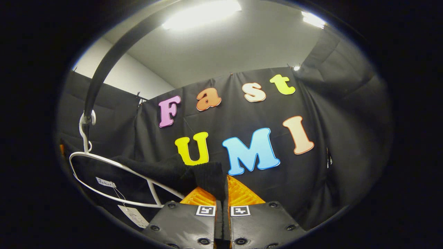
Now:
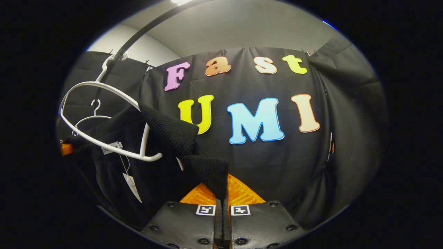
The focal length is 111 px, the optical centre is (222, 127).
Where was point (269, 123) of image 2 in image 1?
[264, 152]
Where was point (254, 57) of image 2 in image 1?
[242, 85]
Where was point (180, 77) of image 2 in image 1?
[173, 113]
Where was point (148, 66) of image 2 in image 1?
[140, 99]
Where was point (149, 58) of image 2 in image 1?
[140, 89]
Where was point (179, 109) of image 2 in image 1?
[176, 146]
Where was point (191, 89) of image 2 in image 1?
[185, 125]
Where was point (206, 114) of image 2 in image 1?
[203, 151]
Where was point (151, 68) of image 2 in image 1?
[143, 102]
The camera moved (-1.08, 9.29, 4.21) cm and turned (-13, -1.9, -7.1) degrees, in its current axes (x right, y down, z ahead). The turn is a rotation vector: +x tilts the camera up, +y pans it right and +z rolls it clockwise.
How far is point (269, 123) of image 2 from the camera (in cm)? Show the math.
Match in image 1: (264, 152)
Lens distortion: too large to triangulate
Depth by eye: about 62.7 cm
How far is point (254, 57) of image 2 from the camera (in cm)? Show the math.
Match in image 1: (242, 85)
Lens distortion: too large to triangulate
Depth by eye: about 74.7 cm
